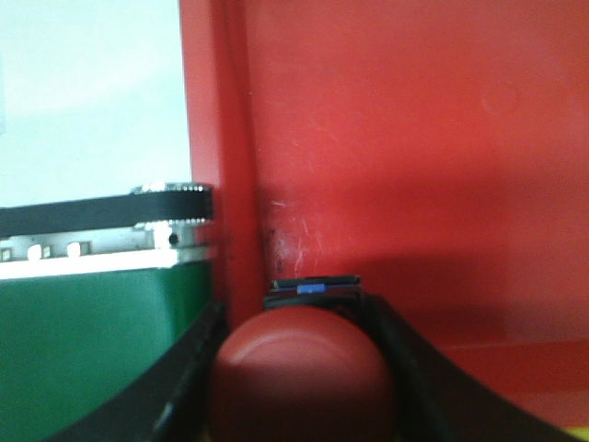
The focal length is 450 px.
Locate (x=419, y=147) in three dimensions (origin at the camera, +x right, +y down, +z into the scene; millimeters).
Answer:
(53, -28, 197)

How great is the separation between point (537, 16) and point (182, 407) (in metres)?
0.208

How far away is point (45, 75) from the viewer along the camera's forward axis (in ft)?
0.691

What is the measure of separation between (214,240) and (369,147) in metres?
0.082

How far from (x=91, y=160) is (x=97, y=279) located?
93 millimetres

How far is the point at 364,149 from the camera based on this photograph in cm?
19.9

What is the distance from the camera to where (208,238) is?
15.7 cm

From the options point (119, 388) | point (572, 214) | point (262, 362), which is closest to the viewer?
point (262, 362)

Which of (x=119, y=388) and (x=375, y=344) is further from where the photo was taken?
(x=119, y=388)

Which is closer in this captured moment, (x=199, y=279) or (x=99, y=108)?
(x=199, y=279)

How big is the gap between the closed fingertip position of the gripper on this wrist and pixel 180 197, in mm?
58

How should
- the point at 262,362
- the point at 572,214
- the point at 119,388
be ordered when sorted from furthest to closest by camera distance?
the point at 572,214 > the point at 119,388 > the point at 262,362

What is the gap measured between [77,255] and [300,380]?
0.288 feet

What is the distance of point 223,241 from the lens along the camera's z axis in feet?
0.547

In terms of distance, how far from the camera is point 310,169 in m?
0.200

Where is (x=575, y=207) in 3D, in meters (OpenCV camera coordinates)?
(0.117, -0.002, 0.192)

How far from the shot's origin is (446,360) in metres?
0.083

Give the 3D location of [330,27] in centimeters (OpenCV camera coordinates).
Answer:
(1.5, -8.2, 20.2)

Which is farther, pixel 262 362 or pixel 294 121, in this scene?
pixel 294 121

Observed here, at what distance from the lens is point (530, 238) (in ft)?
0.630

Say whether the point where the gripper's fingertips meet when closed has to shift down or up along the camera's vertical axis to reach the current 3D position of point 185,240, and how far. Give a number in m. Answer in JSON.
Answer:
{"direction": "up", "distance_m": 0.022}

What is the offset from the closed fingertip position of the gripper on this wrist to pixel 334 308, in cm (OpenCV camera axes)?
(0.8, -0.9, -1.4)

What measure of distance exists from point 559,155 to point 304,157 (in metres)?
0.108

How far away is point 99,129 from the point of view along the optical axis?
208mm

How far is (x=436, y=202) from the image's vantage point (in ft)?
0.641

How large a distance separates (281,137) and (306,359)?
5.32 inches

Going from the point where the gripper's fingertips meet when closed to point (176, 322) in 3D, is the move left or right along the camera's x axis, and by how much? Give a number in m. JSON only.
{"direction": "left", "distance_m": 0.038}
